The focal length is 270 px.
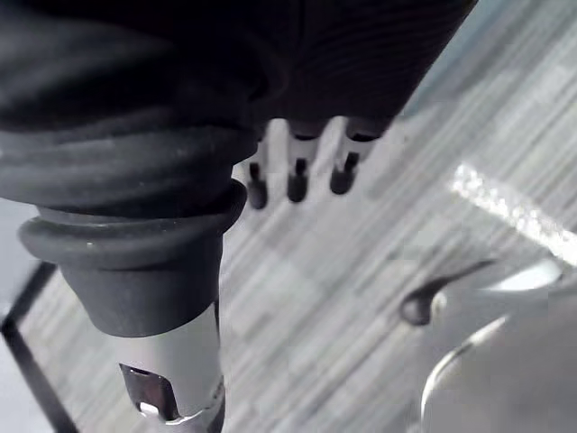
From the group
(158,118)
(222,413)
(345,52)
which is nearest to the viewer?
(158,118)

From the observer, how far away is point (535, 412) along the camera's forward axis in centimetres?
15.7

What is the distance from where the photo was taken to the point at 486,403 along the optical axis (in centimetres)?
18.1

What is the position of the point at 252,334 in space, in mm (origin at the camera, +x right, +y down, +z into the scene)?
(-67, 259, 657)

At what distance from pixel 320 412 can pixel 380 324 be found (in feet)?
0.77

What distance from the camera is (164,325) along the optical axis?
74 millimetres

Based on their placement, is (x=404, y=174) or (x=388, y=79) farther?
(x=404, y=174)

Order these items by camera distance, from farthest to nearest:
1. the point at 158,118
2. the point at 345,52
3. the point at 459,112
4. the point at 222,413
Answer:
the point at 459,112 > the point at 222,413 > the point at 345,52 > the point at 158,118

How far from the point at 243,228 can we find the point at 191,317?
0.62 metres

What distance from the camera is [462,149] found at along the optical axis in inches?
20.91

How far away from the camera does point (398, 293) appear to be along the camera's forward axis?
554mm

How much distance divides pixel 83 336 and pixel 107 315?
1.01 meters

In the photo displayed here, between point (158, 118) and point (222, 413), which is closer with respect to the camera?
point (158, 118)

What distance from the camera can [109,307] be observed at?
6.7 centimetres

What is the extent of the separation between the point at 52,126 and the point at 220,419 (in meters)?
0.12

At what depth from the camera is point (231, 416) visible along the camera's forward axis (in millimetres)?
655

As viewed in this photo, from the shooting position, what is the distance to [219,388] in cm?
9.9

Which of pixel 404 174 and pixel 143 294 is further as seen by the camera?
pixel 404 174

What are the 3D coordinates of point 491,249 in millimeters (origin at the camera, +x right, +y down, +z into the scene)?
(390, 43, 505)

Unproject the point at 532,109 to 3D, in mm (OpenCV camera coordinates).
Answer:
(462, -214, 495)

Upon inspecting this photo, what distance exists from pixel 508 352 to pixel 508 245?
0.39 m

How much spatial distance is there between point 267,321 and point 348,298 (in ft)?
0.66

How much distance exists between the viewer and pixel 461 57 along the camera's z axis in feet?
1.77
